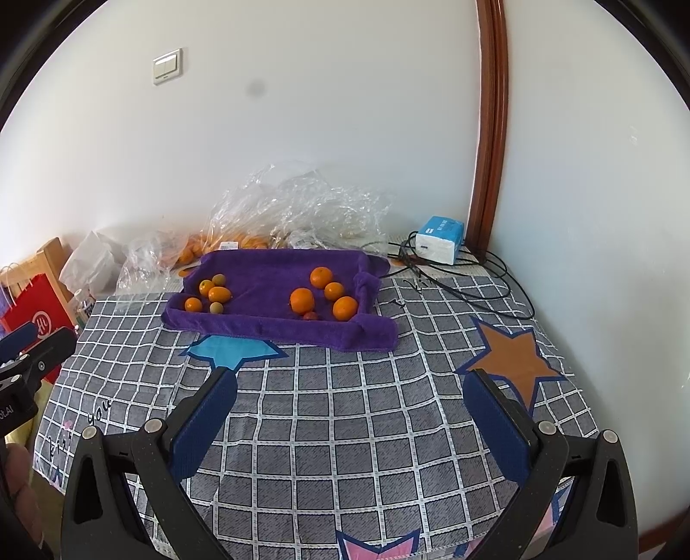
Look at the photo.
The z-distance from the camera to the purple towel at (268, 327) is 362 millimetres.
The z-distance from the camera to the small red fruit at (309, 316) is 390 millimetres.
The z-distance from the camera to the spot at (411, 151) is 565 millimetres.
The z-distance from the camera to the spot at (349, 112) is 504 millimetres.
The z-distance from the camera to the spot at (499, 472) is 204 millimetres.
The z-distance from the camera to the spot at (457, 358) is 338 millimetres.
